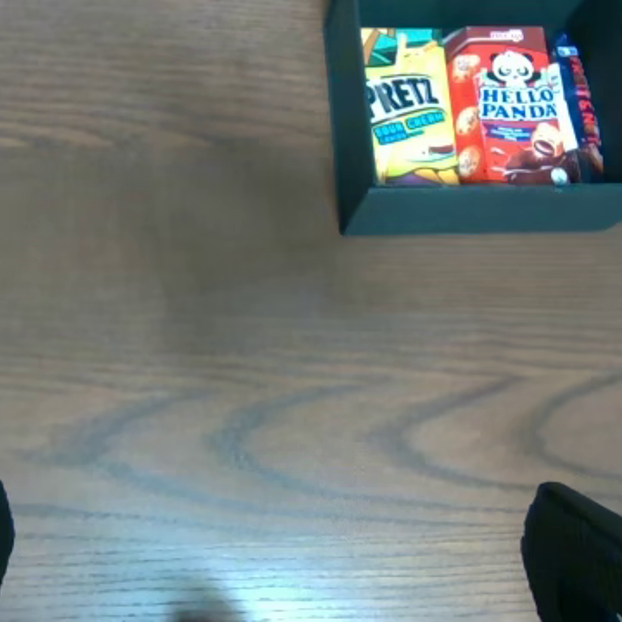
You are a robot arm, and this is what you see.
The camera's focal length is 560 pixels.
How far ahead along the tool axis is the yellow packet from the TCP? Answer in m.
Answer:
0.372 m
Is the yellow packet located on the left relative to the gripper in this image? Write 1 for yes and 0 for no.
Answer:
0
The yellow packet - up or down from the gripper axis in the wrist image?
Answer:
up
